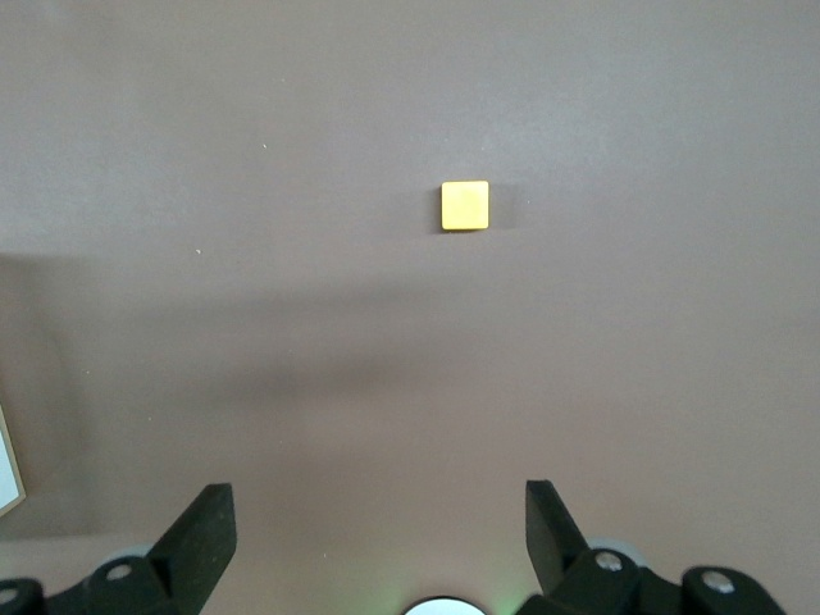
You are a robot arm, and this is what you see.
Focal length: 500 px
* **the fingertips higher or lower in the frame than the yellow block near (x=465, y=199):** lower
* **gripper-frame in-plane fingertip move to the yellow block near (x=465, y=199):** 74 mm right; 137 mm up
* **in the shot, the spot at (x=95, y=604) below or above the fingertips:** below
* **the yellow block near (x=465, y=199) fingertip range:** 444 mm
